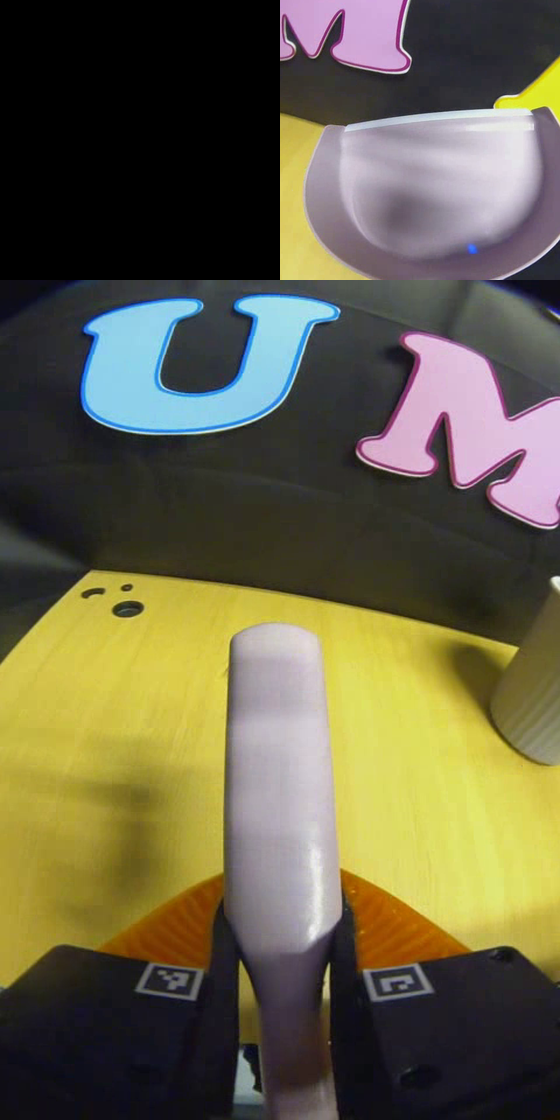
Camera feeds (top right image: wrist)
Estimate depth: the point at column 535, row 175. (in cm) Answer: 14.9cm
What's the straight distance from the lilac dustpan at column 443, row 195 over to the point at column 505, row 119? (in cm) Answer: 9.3cm
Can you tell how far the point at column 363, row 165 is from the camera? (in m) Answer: 0.184m
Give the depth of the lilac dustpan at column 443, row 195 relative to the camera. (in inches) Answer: 6.2in
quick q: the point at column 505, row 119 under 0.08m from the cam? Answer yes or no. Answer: No
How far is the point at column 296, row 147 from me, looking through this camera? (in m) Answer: 0.569m
